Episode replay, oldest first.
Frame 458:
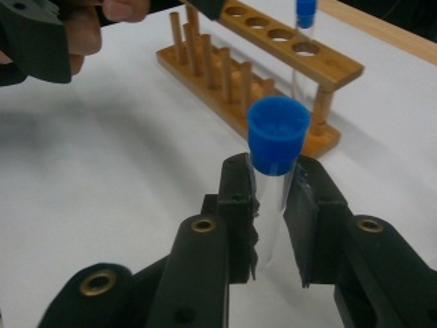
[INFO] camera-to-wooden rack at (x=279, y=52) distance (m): 0.239
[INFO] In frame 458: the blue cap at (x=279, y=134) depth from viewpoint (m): 0.064
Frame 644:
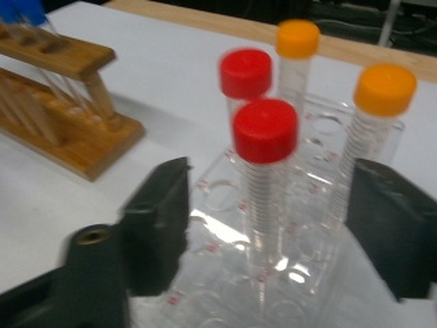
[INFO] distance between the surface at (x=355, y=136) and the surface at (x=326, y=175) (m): 0.027
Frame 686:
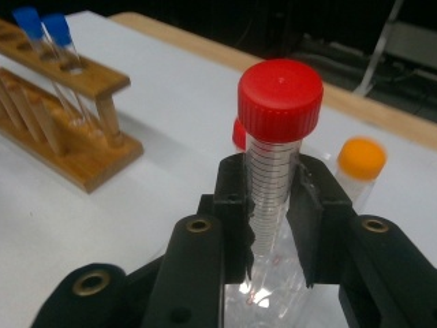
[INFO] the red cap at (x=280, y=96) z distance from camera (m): 0.056
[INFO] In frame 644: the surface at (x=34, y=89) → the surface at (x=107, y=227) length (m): 0.334
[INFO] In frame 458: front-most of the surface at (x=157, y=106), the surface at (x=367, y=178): surface at (x=367, y=178)
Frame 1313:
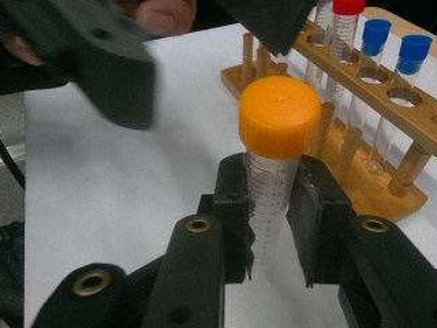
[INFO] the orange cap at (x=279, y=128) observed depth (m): 0.057
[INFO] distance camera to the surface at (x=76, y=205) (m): 0.254
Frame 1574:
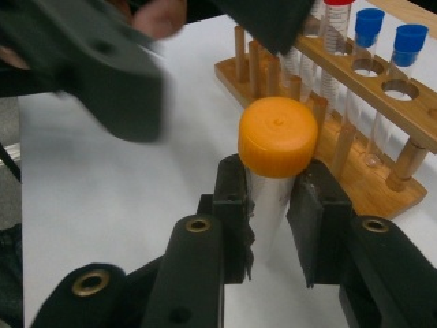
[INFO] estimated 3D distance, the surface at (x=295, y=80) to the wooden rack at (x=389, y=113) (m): 0.072
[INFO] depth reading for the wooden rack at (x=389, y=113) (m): 0.176
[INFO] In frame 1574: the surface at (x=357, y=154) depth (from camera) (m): 0.240
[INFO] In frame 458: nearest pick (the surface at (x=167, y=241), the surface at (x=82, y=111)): surface at (x=167, y=241)
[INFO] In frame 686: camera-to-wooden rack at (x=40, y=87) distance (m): 0.361
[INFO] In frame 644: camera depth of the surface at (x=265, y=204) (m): 0.111
